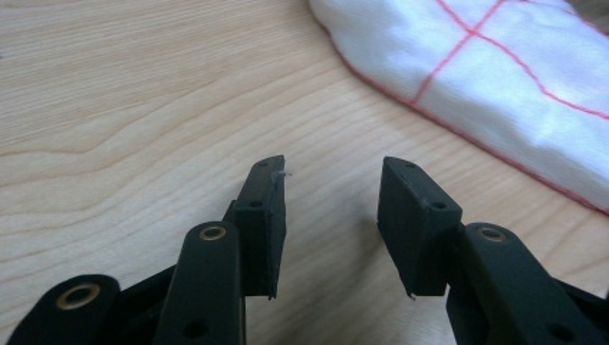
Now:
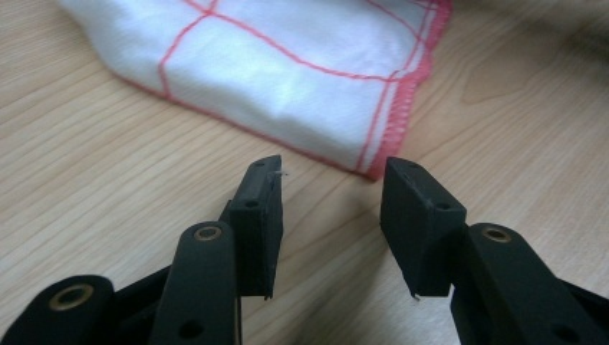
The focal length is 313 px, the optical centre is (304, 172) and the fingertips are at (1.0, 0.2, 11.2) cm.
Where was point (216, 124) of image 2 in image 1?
[454, 138]
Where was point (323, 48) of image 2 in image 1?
[572, 83]
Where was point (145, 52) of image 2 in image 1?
[416, 61]
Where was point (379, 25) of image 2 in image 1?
out of view
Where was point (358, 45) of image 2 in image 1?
out of view
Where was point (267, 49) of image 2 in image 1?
[527, 77]
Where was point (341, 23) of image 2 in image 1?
[600, 62]
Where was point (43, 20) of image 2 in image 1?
[279, 13]
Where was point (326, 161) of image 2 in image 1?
[570, 195]
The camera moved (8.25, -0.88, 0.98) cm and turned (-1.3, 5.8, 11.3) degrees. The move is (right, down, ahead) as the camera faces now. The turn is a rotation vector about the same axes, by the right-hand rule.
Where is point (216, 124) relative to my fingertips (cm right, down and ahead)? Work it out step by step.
In image 1: (454, 138)
Lens distortion: small
Without the rotation = (454, 138) rotated by (1.3, -5.8, -11.3) degrees = (408, 108)
Parallax in x = 408 − 216 = 192 px
Pixels from centre = 408 − 304 = 104 px
Depth = (focal length × move right − pixels from centre × move ahead) ÷ parallax = (313 × 8.25 − 104 × 0.98) ÷ 192 = (2582.25 − 101.92) ÷ 192 = 2480.33 ÷ 192 = 12.9 cm
Right of the camera = (x − centre x) × depth ÷ focal length = (216 − 304) × 12.9 ÷ 313 = -3.6 cm
Down from the camera = (y − centre y) × depth ÷ focal length = (124 − 172) × 12.9 ÷ 313 = -2.0 cm
Offset = (right, down, depth) − fingertips = (-3.6, -2.0, 12.9) − (1.0, 0.2, 11.2) = (-4.6, -2.2, 1.7) cm
Would the fingertips close on that exact spot? no
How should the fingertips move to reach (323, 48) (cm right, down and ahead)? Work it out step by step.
In image 1: (572, 83)
Lens distortion: small
Without the rotation = (572, 83) rotated by (1.3, -5.8, -11.3) degrees = (502, 37)
Parallax in x = 502 − 323 = 179 px
Pixels from centre = 502 − 304 = 198 px
Depth = (focal length × move right − pixels from centre × move ahead) ÷ parallax = (313 × 8.25 − 198 × 0.98) ÷ 179 = (2582.25 − 194.04) ÷ 179 = 2388.21 ÷ 179 = 13.3 cm
Right of the camera = (x − centre x) × depth ÷ focal length = (323 − 304) × 13.3 ÷ 313 = 0.8 cm
Down from the camera = (y − centre y) × depth ÷ focal length = (48 − 172) × 13.3 ÷ 313 = -5.3 cm
Offset = (right, down, depth) − fingertips = (0.8, -5.3, 13.3) − (1.0, 0.2, 11.2) = (-0.2, -5.5, 2.1) cm
Would the fingertips close on that exact spot? no
